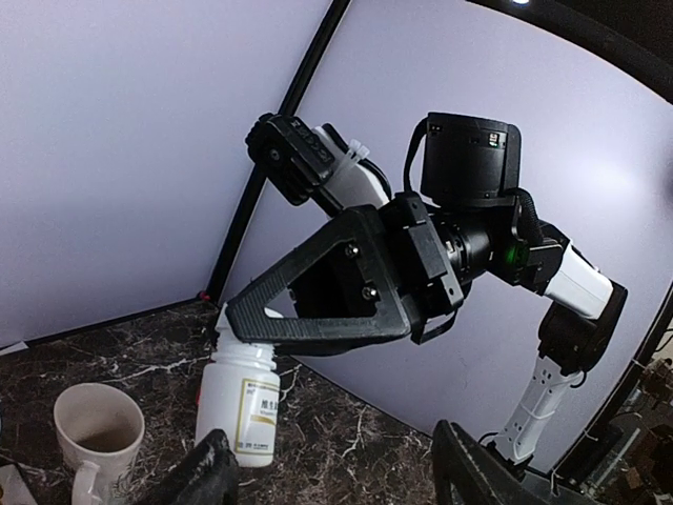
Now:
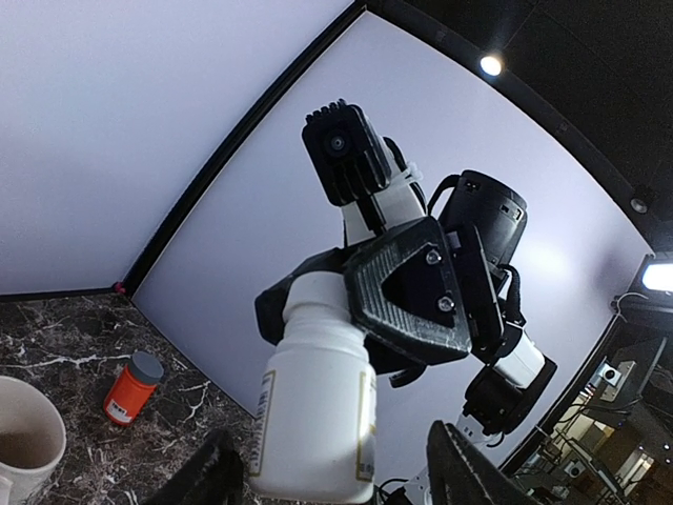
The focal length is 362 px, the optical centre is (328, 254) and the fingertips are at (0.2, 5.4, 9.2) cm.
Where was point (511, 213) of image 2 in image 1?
[485, 140]
